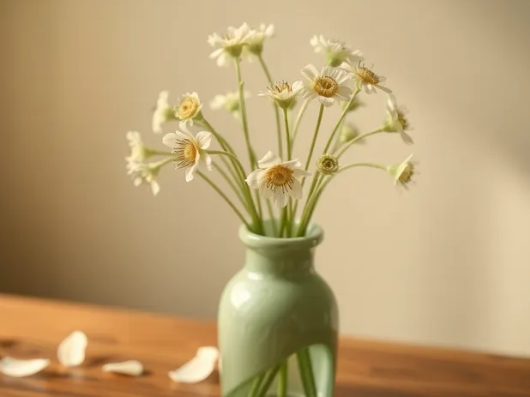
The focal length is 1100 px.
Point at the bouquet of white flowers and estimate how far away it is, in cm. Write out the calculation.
Location: (280, 165)
Endpoints: (129, 167), (401, 108)
Apparent size = √((401 − 129)² + (167 − 108)²) = 278 px
True size ≈ 17.7 cm
Distance = focal length × true size / apparent size = 1100 × 17.7 / 278 = 70.0 cm
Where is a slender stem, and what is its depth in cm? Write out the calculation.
Location: (243, 115)
Endpoints: (236, 58), (252, 169)
Apparent size = √((252 − 236)² + (169 − 58)²) = 112 px
True size ≈ 7.5 cm
Distance = focal length × true size / apparent size = 1100 × 7.5 / 112 = 73.7 cm
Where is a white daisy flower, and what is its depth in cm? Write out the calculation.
Location: (277, 179)
Endpoints: (250, 172), (301, 186)
Apparent size = √((301 − 250)² + (186 − 172)²) = 53 px
True size ≈ 3.1 cm
Distance = focal length × true size / apparent size = 1100 × 3.1 / 53 = 64.3 cm
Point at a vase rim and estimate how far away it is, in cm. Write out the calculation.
Location: (280, 242)
Endpoints: (240, 238), (323, 237)
Apparent size = √((323 − 240)² + (238 − 237)²) = 83 px
True size ≈ 5.5 cm
Distance = focal length × true size / apparent size = 1100 × 5.5 / 83 = 72.9 cm
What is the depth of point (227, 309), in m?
0.738
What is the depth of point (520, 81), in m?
0.971
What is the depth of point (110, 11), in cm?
107.3
